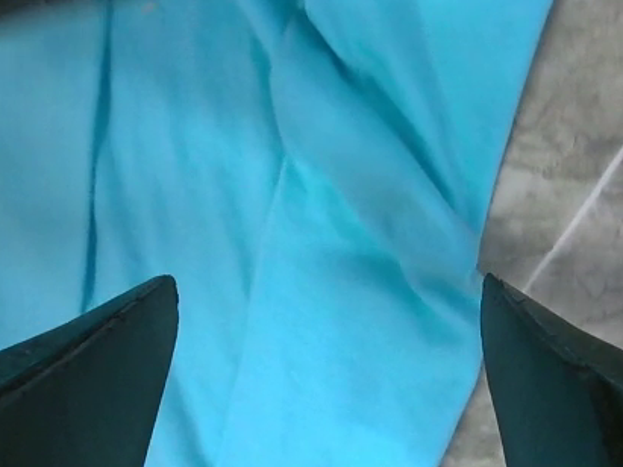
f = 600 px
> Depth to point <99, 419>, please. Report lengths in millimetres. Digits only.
106
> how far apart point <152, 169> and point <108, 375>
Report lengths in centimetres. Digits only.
13.0
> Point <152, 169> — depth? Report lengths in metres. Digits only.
0.228
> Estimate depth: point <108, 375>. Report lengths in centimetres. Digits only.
11.0
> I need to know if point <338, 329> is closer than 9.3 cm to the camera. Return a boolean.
False
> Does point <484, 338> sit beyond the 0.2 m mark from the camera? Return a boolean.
False
